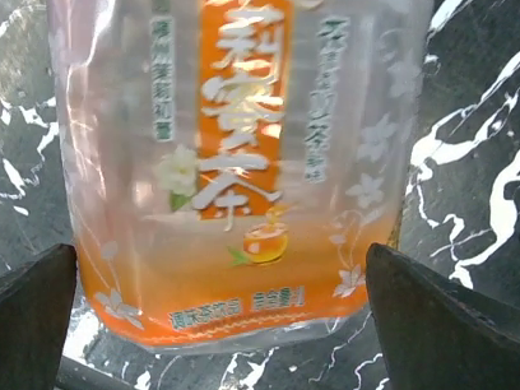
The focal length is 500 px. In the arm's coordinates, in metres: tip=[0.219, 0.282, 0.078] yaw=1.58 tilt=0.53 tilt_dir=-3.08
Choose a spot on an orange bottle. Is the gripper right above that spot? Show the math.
Orange bottle: pixel (236, 112)
Going straight down, the gripper lands at: (222, 260)
Error right in the image ~ 0.004 m
Error up in the image ~ 0.047 m
Image right, in the arm's axes = (cos(yaw), sin(yaw)) = (cos(1.58), sin(1.58)) = (-0.009, 1.000)
Image up, in the arm's axes = (-sin(yaw), cos(yaw)) = (-1.000, -0.009)
Move = error right * image right + error up * image up = 0.004 * (-0.009, 1.000) + 0.047 * (-1.000, -0.009) = (-0.047, 0.004) m
Target = tip + move = (0.219, 0.282) + (-0.047, 0.004) = (0.172, 0.286) m
Length of the move = sqrt((-0.047)**2 + 0.004**2) = 0.047 m
Lined up (within 0.02 m)? 0.047 >= 0.02, so no
